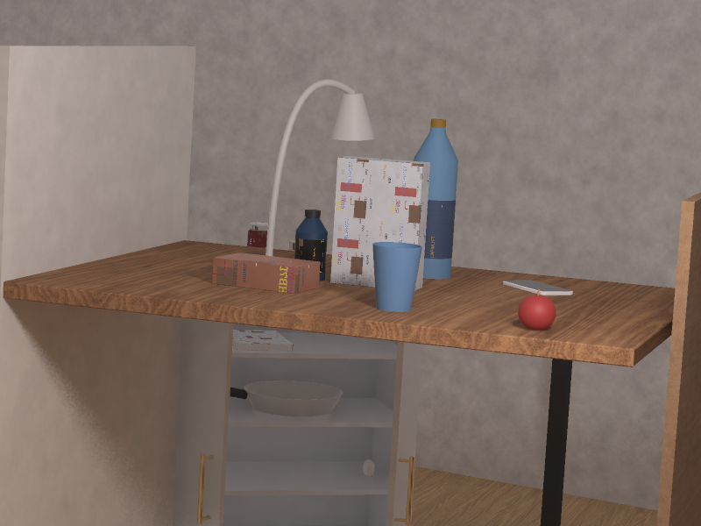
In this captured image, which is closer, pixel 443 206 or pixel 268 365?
pixel 443 206

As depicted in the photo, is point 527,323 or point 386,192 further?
point 386,192

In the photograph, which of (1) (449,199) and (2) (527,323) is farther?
(1) (449,199)

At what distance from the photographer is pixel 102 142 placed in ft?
13.04

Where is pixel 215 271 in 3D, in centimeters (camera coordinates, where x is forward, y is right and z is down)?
(375.6, -24.7, 1.5)

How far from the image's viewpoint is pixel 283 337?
486.0 centimetres

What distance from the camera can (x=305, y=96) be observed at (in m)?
4.00

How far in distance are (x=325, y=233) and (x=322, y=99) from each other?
287.6 centimetres

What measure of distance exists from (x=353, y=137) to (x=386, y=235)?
30.8 cm

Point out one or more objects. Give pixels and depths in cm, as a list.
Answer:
- cup [395, 274]: 352.8 cm
- box [377, 214]: 382.5 cm

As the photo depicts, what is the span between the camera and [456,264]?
6.52 meters

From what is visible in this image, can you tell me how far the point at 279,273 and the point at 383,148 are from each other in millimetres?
2949

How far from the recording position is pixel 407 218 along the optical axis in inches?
150.02

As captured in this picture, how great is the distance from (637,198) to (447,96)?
717 mm

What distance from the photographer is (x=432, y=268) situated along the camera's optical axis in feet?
13.16

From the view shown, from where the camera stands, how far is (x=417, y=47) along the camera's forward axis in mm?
6525

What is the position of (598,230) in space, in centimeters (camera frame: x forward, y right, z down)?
(626.0, 76.2, -10.1)

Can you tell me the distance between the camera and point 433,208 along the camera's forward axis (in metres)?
4.00
